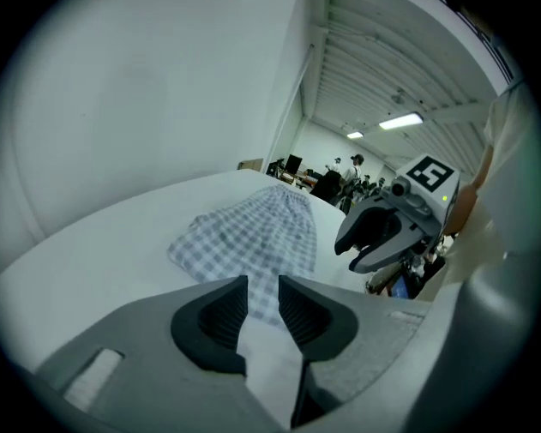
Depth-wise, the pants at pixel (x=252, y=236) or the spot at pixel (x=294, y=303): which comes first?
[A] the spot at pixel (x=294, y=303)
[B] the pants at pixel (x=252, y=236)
A
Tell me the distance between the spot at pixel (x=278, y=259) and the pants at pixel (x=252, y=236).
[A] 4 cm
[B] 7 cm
B
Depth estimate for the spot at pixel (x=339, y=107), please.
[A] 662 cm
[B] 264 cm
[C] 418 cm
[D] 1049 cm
B
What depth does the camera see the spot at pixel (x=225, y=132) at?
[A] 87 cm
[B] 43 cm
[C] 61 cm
C
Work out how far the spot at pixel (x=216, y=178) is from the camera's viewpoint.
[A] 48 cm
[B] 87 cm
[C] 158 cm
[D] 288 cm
A
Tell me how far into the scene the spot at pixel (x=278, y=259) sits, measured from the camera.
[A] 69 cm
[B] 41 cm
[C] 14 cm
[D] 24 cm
D
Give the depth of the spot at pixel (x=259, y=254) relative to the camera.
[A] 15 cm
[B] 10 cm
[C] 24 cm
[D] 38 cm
C
